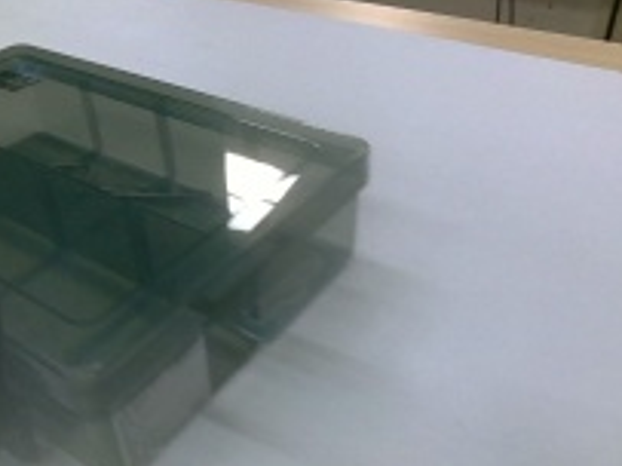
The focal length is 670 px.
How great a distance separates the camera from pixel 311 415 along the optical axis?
0.198 meters

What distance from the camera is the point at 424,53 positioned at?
16.52 inches

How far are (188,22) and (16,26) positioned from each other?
0.421ft

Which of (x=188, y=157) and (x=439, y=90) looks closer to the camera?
(x=188, y=157)

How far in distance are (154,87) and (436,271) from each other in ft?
0.459

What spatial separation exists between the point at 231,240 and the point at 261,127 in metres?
0.071

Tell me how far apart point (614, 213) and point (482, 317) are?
90mm

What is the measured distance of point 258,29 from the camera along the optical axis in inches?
18.21

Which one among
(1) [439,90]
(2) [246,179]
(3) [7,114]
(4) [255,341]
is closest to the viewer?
(4) [255,341]

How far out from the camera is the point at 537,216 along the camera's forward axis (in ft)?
0.916

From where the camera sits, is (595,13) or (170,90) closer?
(170,90)

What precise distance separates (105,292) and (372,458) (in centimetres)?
11.4

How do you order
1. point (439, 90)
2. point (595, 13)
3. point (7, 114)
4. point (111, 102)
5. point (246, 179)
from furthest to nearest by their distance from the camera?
point (595, 13), point (439, 90), point (7, 114), point (111, 102), point (246, 179)

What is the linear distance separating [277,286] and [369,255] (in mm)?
60

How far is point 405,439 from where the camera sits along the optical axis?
191mm

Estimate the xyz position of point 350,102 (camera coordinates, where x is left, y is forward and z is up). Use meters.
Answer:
(-0.021, 0.367, 0.071)

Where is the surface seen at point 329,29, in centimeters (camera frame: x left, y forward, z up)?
(-1.2, 45.8, 13.8)

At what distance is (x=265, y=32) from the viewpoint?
455 millimetres

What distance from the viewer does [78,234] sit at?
24.6cm

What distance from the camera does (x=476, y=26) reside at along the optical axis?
1.708ft

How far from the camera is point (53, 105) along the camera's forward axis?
0.325m

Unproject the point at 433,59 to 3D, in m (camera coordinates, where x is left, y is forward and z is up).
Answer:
(-0.074, 0.413, 0.105)

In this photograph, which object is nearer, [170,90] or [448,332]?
[448,332]
